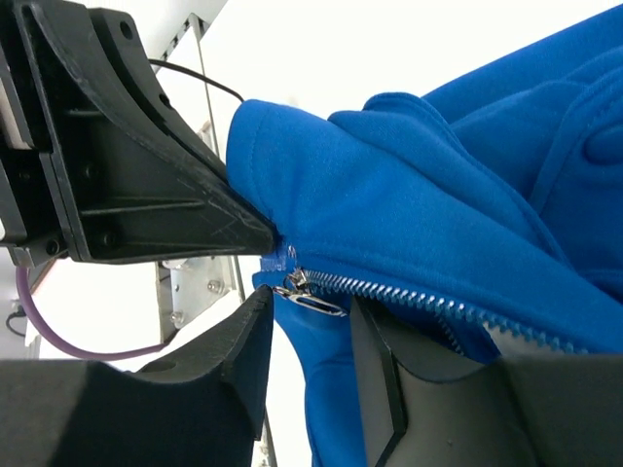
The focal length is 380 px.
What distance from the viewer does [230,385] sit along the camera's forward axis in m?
0.074

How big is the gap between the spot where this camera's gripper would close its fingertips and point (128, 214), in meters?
0.089

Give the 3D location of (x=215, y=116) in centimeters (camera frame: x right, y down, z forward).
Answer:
(-10.7, -12.8, 40.8)

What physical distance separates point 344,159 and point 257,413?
0.079 meters

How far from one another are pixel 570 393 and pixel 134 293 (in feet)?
1.517

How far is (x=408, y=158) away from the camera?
0.115 m

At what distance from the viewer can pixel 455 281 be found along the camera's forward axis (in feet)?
0.317

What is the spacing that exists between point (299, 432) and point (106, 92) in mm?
204

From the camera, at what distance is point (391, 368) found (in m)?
0.077

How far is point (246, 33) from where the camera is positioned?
0.408m

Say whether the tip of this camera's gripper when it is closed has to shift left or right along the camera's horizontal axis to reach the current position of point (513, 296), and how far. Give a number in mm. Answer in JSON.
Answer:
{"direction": "right", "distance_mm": 50}

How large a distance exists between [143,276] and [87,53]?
333 millimetres

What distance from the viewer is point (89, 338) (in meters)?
0.494

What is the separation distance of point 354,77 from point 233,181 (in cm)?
17.1

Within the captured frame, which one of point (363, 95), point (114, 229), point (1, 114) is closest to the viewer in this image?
point (1, 114)

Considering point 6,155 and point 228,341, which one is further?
point 6,155

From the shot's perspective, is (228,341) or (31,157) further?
(31,157)

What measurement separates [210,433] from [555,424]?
0.051 m

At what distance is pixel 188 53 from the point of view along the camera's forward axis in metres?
0.491

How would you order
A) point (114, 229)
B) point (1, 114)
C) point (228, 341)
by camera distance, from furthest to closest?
point (114, 229) → point (1, 114) → point (228, 341)

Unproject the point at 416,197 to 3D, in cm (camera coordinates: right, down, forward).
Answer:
(2.8, -1.1, 10.7)

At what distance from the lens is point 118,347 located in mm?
425

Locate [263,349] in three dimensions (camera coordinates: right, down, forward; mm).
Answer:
(-16, 35, 118)

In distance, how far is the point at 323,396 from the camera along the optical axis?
0.532 ft

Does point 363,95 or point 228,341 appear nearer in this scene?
point 228,341

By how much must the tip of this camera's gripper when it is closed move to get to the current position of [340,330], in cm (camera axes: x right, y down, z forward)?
(1.2, 1.7, 1.4)

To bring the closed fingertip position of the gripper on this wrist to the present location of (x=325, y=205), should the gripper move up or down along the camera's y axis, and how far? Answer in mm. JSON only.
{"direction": "up", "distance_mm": 33}
